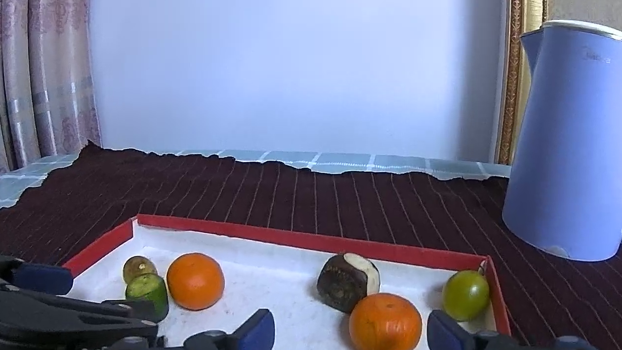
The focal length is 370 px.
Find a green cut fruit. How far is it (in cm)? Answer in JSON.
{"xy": [147, 290], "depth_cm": 22.2}
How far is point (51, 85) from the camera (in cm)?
81.7
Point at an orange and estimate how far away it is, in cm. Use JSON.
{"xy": [195, 280], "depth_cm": 23.7}
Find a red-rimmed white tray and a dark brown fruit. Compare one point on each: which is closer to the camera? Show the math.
Red-rimmed white tray: pixel (281, 236), depth ≈ 28.6 cm
Dark brown fruit: pixel (347, 280), depth ≈ 23.7 cm
Depths: 23.7 < 28.6
Answer: dark brown fruit
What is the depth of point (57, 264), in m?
0.284
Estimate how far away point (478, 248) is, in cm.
34.0
